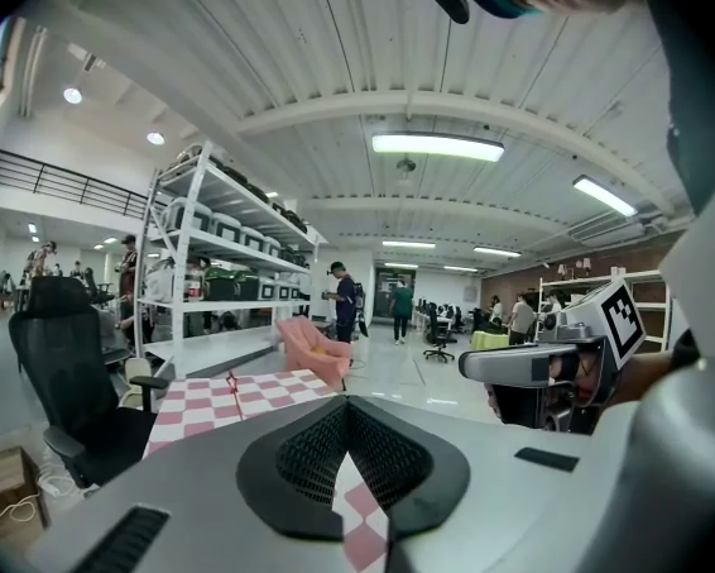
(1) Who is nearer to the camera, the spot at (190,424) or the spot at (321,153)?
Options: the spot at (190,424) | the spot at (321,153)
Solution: the spot at (190,424)
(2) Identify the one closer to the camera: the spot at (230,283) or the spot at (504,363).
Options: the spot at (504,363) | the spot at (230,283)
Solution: the spot at (504,363)
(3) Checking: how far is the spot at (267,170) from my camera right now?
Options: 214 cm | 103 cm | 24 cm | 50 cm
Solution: 214 cm
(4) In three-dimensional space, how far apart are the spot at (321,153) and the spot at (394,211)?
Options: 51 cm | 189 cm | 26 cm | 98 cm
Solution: 189 cm
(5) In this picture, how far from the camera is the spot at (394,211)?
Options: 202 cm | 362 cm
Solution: 362 cm
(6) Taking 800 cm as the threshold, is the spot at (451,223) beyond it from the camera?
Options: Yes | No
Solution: No
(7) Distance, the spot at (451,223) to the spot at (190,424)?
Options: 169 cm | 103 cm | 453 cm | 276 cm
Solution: 453 cm
